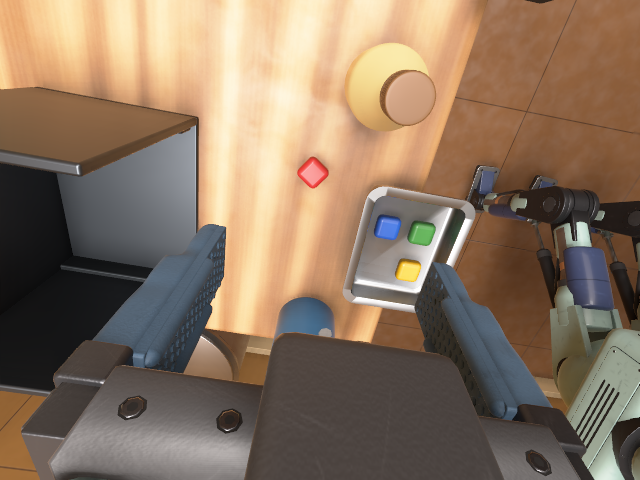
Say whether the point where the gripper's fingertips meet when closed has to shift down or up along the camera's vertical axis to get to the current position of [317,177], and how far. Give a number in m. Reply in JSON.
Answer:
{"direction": "up", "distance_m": 0.071}

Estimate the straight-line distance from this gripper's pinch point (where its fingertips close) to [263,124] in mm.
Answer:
190

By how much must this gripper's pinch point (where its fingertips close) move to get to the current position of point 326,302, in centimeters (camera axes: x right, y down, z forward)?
(0.5, 6.0, 23.1)

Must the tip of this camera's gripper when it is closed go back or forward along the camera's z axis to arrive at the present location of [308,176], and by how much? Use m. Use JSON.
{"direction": "forward", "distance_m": 0.147}

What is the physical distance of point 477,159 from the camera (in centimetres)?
107.8

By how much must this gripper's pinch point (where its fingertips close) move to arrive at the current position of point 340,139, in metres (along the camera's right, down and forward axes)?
(0.016, -0.105, 0.143)

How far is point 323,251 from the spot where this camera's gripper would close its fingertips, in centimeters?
19.9

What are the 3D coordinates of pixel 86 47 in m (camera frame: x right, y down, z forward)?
(-0.192, -0.158, 0.272)

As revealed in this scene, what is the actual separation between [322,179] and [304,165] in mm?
21

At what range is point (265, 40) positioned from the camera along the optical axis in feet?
0.87

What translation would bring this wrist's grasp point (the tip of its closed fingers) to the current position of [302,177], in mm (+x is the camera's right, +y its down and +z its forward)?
(-19, -72, 148)

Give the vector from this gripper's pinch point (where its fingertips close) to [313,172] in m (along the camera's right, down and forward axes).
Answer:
(-0.009, -0.076, 0.145)

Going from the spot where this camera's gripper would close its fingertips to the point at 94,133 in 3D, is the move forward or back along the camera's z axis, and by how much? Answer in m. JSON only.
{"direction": "forward", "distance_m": 0.041}

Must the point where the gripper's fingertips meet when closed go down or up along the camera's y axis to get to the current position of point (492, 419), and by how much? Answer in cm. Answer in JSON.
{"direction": "down", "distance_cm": 2.5}

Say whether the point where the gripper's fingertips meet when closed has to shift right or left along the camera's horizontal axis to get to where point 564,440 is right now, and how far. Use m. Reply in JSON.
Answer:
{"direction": "right", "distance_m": 0.057}

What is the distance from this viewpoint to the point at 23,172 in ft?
0.92

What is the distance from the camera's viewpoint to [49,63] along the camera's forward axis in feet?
0.91

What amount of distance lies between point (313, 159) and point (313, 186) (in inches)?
0.99

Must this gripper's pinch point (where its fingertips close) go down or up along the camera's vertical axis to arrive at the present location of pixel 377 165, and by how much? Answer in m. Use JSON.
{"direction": "up", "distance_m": 0.084}

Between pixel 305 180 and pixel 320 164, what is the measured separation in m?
0.02
